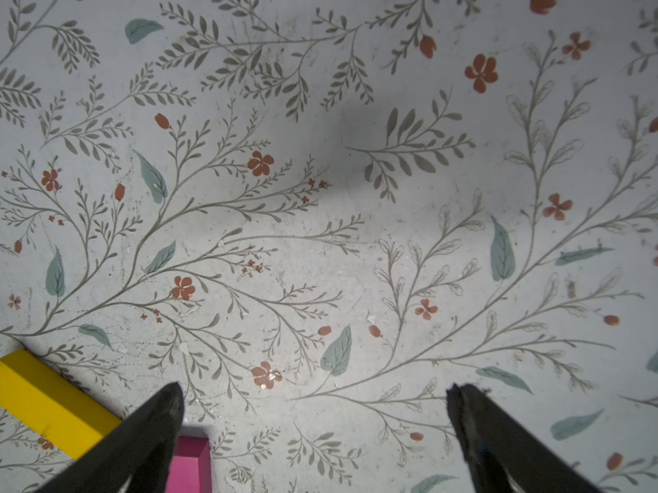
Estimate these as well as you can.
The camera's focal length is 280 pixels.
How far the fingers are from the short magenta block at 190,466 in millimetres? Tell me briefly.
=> 147 mm.
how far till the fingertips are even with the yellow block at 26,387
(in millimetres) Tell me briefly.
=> 58 mm.
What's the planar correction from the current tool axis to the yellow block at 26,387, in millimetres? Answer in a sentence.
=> It's 195 mm left and 73 mm down.
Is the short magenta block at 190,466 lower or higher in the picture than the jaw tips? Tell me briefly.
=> In the picture, the short magenta block at 190,466 appears lower than the jaw tips.
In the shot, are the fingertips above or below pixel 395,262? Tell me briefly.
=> In the shot, the fingertips are below pixel 395,262.
